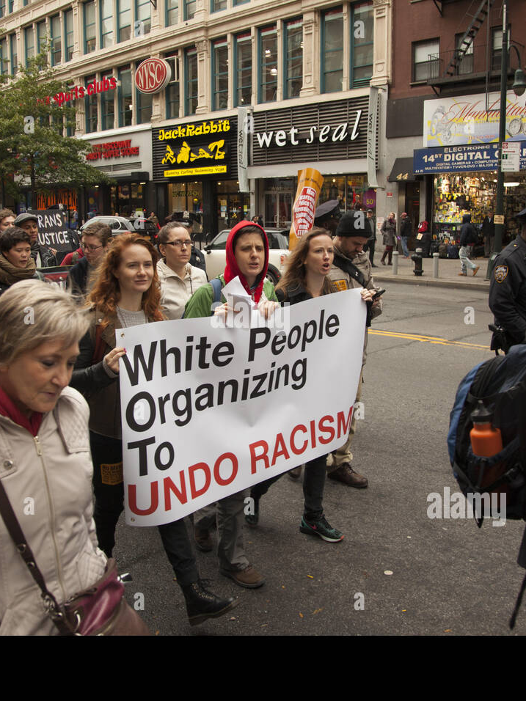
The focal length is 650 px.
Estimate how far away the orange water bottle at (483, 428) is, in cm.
202.0
